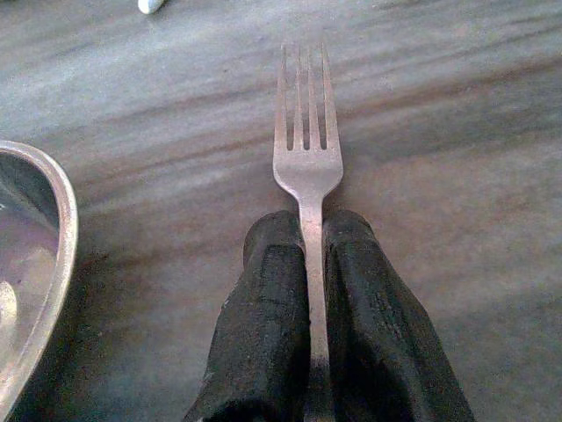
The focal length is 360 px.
Q1. What distance separates the point at (x=178, y=50) from the fork near (x=307, y=170)? Report lengths in inches. Format: JSON
A1. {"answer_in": 4.7}

Q2. Which is closest to the camera between the point at (x=262, y=255) and the point at (x=508, y=30)? Format: JSON
A2. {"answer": "point at (x=262, y=255)"}

Q3. Which of the point at (x=113, y=154) and the fork near (x=307, y=170) is the camera farther from? Format: JSON
A3. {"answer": "point at (x=113, y=154)"}

Q4. The point at (x=178, y=50) is further than the point at (x=554, y=214) by how much? Report lengths in inches. Format: JSON
A4. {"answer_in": 3.8}

Q5. Tell me if the point at (x=508, y=287) is nearer to the camera than 2 in. Format: JSON
A5. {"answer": false}

Q6. Quick one: depth of the point at (x=209, y=209)? Report lengths in inches. Format: JSON
A6. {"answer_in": 4.7}

